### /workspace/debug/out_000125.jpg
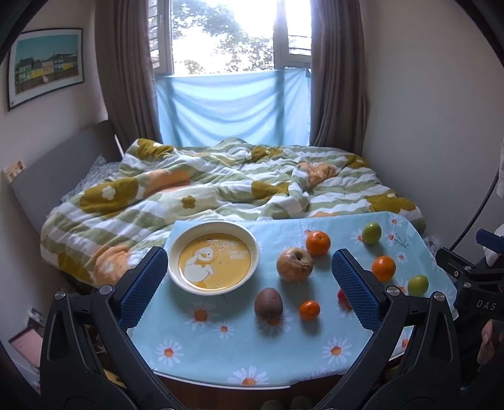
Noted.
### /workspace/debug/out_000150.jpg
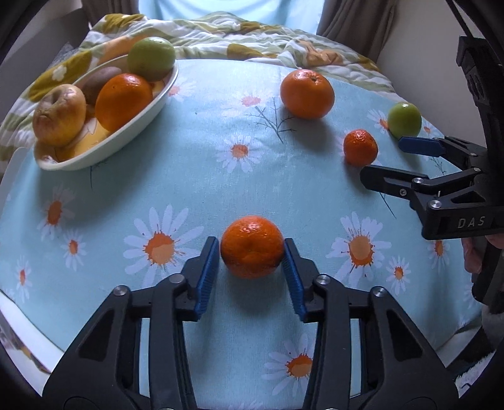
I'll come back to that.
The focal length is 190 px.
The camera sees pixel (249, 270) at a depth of 10 cm.
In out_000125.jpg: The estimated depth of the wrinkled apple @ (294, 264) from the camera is 33 cm.
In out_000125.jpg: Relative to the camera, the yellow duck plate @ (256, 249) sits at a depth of 40 cm.
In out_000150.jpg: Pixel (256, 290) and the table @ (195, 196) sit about 8 cm from each other.
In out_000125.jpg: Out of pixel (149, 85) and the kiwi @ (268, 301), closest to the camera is the kiwi @ (268, 301).
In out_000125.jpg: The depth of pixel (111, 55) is 92 cm.
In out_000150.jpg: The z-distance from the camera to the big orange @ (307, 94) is 16 cm.
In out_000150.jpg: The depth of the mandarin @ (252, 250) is 10 cm.
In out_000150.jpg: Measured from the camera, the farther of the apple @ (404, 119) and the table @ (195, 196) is the apple.
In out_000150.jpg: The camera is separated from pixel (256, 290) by 12 cm.
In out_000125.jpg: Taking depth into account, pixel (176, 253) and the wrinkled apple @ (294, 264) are 26 cm apart.
